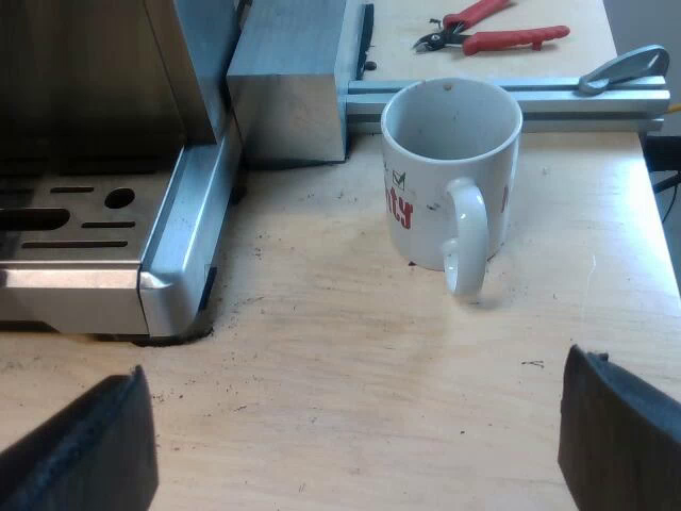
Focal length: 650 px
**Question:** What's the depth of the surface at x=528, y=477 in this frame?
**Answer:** approximately 13.4 in

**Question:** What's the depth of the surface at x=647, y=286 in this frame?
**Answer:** approximately 16.3 in

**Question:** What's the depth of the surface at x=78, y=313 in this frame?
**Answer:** approximately 15.5 in

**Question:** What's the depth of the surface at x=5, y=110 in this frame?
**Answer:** approximately 17.6 in

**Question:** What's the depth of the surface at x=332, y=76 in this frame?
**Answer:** approximately 18.1 in

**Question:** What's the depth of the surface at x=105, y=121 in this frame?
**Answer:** approximately 17.8 in

